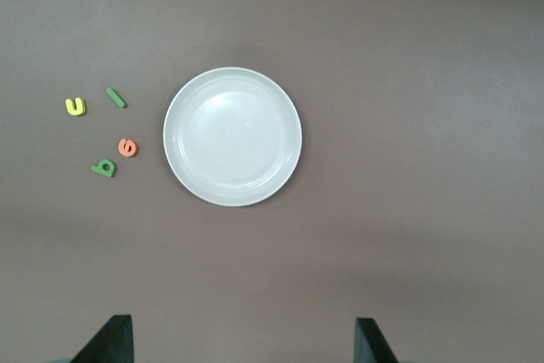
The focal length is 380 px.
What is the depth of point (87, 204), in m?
0.584
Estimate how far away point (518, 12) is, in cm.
53.8
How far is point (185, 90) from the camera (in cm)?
53.2
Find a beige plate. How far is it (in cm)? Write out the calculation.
Pixel: (232, 138)
Endpoints: (163, 137), (302, 137)
Size in the image = 302 - 163 = 139 px
True size ≈ 19.9 cm
Depth = focal length × true size / size in the image = 380 × 19.9 / 139 = 54.4 cm
